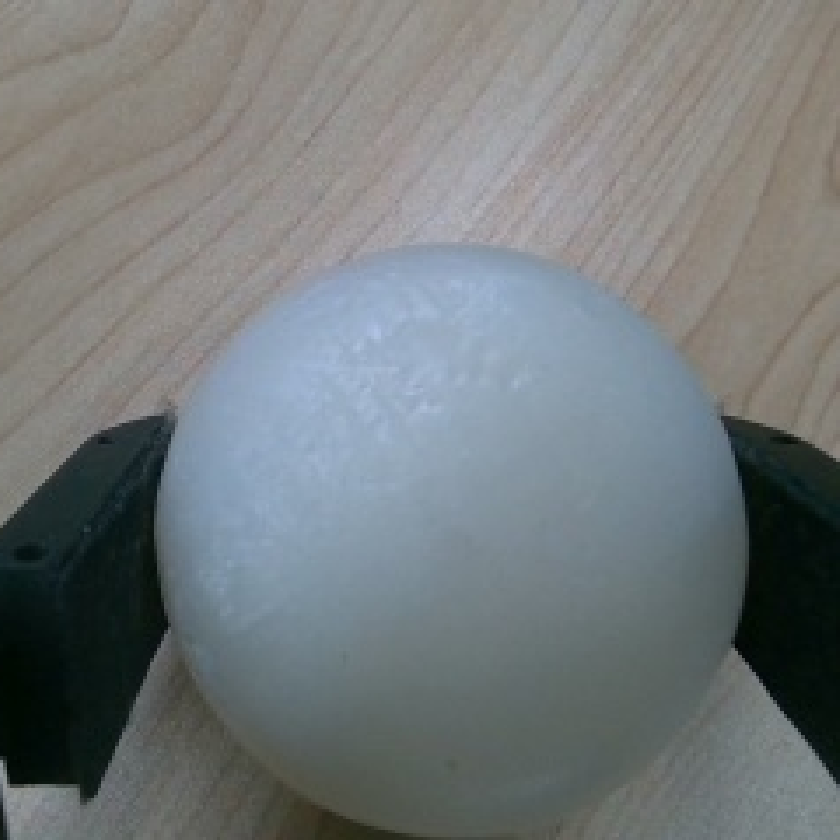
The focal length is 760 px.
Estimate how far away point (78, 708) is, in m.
0.069
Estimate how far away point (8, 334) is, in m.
0.121
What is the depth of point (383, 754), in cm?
6.9
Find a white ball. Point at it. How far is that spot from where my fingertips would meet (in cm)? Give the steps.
Where the fingertips would meet: at (418, 470), depth ~ 11.4 cm
White ball: at (453, 505), depth ~ 6.9 cm
Forward = object depth - fingertip depth = 6.9 - 11.4 = -4.5 cm
Right of the fingertips ~ -0.1 cm
Down from the fingertips ~ 0.0 cm
Straight-line distance = sqrt(forward**2 + right**2 + down**2) = sqrt((-4.5)**2 + (-0.1)**2 + 0.0**2) = 4.5 cm
